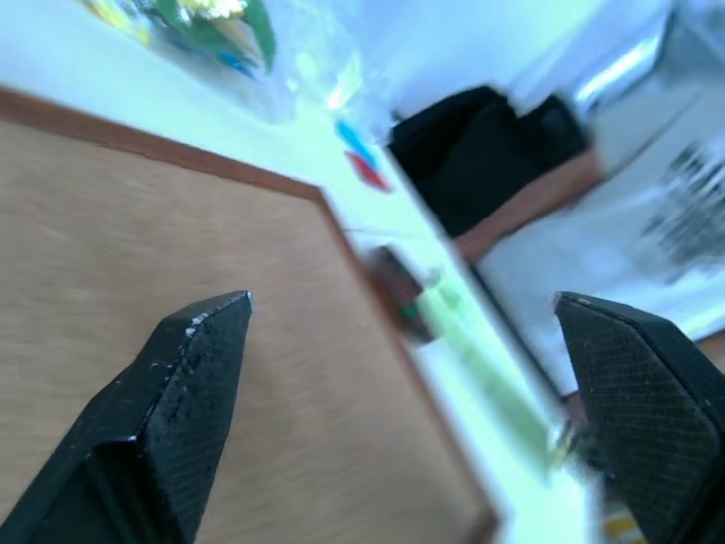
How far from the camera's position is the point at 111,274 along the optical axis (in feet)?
0.568

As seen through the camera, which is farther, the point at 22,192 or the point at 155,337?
the point at 22,192

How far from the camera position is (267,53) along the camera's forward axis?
1.219 feet

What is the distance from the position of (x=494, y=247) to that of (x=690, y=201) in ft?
1.053

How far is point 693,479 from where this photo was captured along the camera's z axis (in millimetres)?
60

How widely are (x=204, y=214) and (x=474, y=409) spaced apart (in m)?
0.292

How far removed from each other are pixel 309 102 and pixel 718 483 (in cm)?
51.1

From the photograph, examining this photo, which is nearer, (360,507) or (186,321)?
(186,321)

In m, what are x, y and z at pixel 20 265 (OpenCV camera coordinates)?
(-0.114, -0.003, 0.147)

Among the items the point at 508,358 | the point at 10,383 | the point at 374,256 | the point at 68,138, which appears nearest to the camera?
the point at 10,383

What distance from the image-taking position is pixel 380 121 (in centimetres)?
64.2

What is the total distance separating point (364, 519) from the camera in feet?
0.687

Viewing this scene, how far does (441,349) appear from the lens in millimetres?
423

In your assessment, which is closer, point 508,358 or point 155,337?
point 155,337

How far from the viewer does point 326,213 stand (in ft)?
1.212

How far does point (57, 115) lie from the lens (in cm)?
19.4

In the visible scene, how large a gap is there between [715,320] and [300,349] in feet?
2.553

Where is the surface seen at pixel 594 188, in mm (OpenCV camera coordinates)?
(425, -155, 811)

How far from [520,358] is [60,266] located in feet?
2.052

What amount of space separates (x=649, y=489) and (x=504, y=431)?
394 mm

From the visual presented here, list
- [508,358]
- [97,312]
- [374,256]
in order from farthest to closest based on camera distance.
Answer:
[508,358], [374,256], [97,312]

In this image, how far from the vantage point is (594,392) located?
0.088m

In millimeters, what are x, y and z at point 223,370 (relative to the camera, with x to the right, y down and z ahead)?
(-26, 18, 84)
